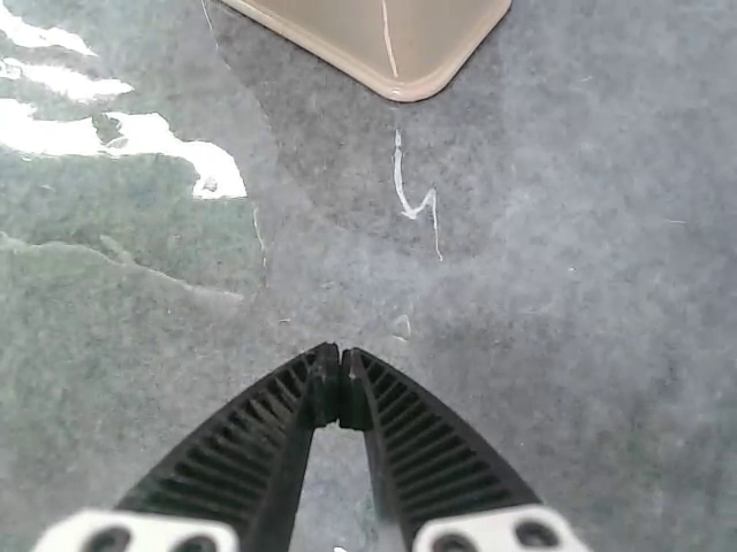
1. farther from camera: the point at <637, 322> or the point at <59, 258>?
The point at <59, 258>, I'd say.
2. Tell me the distance from the viewpoint to the point at <625, 102>. Measure in mm.
I'd say 190mm.
3. Which is at less depth: the point at <499, 286> or the point at <222, 109>?
Pretty sure it's the point at <499, 286>.
4. Guess how far the point at <171, 422> is from the lens. Measure in mm.
177mm from the camera.
5. I need to know if the point at <377, 260> is closer than 110mm to the camera.
No
6. How far are the point at <59, 258> and the point at <377, 260> from each other? Measure in mm.
roughly 125mm
